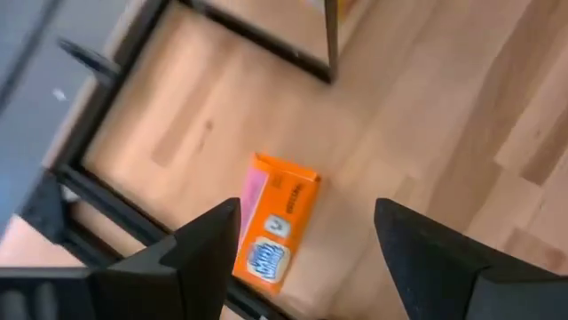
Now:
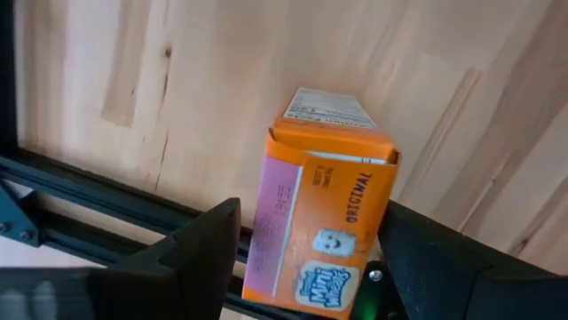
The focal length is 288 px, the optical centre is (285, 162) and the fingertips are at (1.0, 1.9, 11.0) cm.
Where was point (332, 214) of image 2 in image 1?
[279, 206]
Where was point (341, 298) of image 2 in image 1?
[276, 271]
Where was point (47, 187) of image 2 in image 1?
[90, 197]
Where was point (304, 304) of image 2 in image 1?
[251, 273]
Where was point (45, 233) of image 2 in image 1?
[68, 234]
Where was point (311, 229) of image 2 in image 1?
[266, 214]
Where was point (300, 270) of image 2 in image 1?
[254, 243]
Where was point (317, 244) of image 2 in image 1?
[267, 224]
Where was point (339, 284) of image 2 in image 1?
[276, 259]
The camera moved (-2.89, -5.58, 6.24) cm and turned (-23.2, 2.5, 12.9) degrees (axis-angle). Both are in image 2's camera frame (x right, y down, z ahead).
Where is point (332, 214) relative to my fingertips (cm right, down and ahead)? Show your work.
Same point in image 1: (279, 206)
Lens distortion: small
Corrected for the turn = (279, 206) rotated by (23.2, -2.5, -12.9) degrees = (263, 90)
Shift in y = 90 - 214 = -124 px
Pixels from centre = 90 - 162 = -72 px
Depth = (focal length · move down - pixels from centre · move ahead) / shift = (288 · (-5.58) - (-72) · 6.24) / (-124) = (-1607.04 - (-449.28)) / (-124) = -1157.76 / (-124) = 9.3 cm
Right of the camera = (x - centre x) · depth / focal length = (332 - 285) · 9.3 / 288 = 1.5 cm
Down from the camera = (y - centre y) · depth / focal length = (214 - 162) · 9.3 / 288 = 1.7 cm
From the fingertips = (right, down, depth) - fingertips = (1.5, 1.7, 9.3) - (1.0, 1.9, 11.0) = (0.5, -0.2, -1.7) cm
Between the fingers? yes
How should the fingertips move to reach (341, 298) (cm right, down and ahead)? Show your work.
Same point in image 1: (276, 271)
Lens distortion: small
Corrected for the turn = (276, 271) rotated by (23.2, -2.5, -12.9) degrees = (275, 151)
Shift in y = 151 - 298 = -147 px
Pixels from centre = 151 - 162 = -11 px
Depth = (focal length · move down - pixels from centre · move ahead) / shift = (288 · (-5.58) - (-11) · 6.24) / (-147) = (-1607.04 - (-68.64)) / (-147) = -1538.4 / (-147) = 10.5 cm
Right of the camera = (x - centre x) · depth / focal length = (341 - 285) · 10.5 / 288 = 2.0 cm
Down from the camera = (y - centre y) · depth / focal length = (298 - 162) · 10.5 / 288 = 5.0 cm
From the fingertips = (right, down, depth) - fingertips = (2.0, 5.0, 10.5) - (1.0, 1.9, 11.0) = (1.0, 3.1, -0.5) cm
Between the fingers? no
